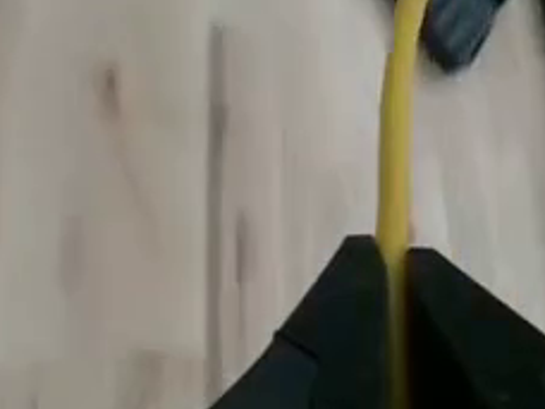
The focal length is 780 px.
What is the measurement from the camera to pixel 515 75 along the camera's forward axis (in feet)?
1.930

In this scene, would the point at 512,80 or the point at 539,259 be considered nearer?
the point at 539,259

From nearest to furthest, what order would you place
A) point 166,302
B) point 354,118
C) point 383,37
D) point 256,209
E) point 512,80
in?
1. point 166,302
2. point 256,209
3. point 354,118
4. point 383,37
5. point 512,80

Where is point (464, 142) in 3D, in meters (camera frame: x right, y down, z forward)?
(0.128, -0.042, 0.506)

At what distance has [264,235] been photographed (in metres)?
0.361

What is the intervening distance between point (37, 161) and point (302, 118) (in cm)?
15.3

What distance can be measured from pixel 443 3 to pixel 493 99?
3.34 inches

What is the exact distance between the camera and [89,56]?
329 mm

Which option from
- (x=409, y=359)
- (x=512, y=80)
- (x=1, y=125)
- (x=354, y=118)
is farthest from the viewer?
(x=512, y=80)

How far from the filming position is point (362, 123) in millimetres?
439

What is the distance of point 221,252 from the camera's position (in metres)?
0.342

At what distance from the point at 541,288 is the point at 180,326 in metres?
0.289

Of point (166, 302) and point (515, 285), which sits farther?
point (515, 285)

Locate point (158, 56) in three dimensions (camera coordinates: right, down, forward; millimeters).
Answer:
(-51, -68, 354)

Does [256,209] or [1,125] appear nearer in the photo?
[1,125]

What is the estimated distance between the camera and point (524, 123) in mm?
574

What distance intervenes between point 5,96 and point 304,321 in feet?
0.808

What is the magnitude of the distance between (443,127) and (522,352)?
435mm

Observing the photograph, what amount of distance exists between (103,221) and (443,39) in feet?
0.936

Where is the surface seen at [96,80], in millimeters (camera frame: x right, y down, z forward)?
(-73, -53, 327)

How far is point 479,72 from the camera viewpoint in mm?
551

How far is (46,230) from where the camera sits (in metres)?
0.291

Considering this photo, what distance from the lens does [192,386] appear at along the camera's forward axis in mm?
311
